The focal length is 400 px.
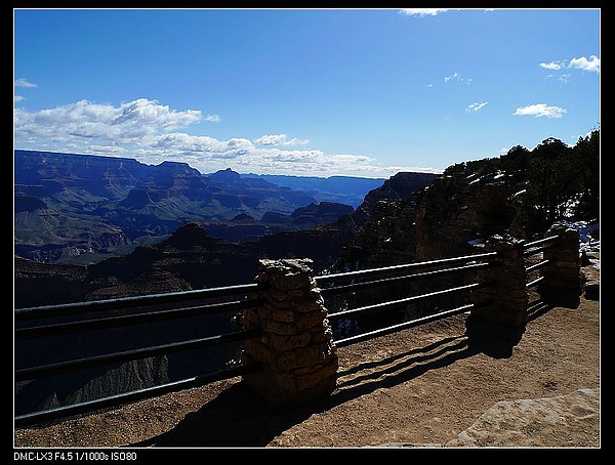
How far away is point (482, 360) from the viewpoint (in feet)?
17.8

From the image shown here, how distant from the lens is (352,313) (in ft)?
16.7

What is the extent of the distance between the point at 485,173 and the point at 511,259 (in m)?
30.8

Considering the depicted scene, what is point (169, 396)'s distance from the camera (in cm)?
431

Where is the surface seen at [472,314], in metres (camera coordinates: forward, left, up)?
(7.30, -3.04, -1.53)

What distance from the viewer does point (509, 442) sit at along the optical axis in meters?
3.39

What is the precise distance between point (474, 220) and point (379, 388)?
1038 inches

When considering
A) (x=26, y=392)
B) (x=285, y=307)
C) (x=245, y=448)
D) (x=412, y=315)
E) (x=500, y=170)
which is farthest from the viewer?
(x=26, y=392)

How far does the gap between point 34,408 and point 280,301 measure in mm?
64028

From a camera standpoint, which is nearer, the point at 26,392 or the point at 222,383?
the point at 222,383

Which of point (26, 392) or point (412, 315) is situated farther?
point (26, 392)

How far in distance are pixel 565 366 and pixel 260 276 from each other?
14.2ft

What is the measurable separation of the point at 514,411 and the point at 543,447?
594mm

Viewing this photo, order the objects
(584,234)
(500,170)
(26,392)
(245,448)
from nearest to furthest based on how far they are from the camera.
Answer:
(245,448)
(584,234)
(500,170)
(26,392)

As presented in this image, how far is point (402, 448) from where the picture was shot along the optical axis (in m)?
3.15

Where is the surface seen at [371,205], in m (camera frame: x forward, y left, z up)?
(78.19, -12.68, 5.38)

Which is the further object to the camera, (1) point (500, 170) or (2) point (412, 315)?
(1) point (500, 170)

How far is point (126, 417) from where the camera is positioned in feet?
12.8

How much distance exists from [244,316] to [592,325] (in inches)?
251

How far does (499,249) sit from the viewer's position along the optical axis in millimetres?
6980

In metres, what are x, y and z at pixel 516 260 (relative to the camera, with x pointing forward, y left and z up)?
(6.80, -3.59, -0.49)

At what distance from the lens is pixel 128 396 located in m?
3.60

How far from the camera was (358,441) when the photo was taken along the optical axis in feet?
11.4
